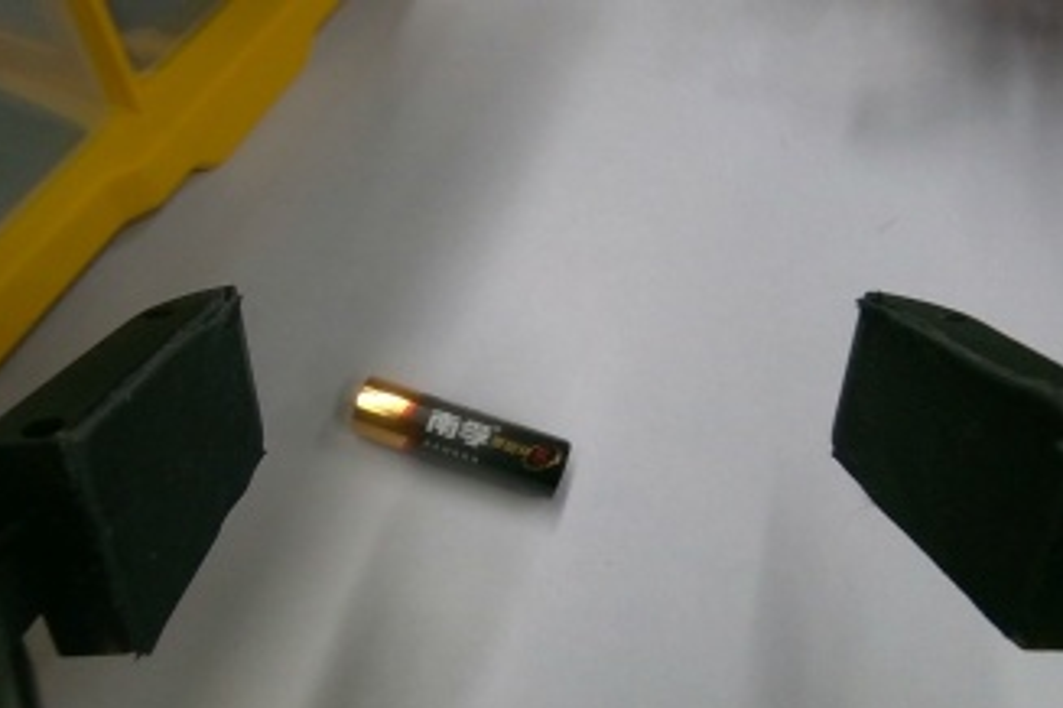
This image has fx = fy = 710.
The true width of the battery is 12 mm.
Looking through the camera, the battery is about 157 mm away.
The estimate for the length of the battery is 50 mm.
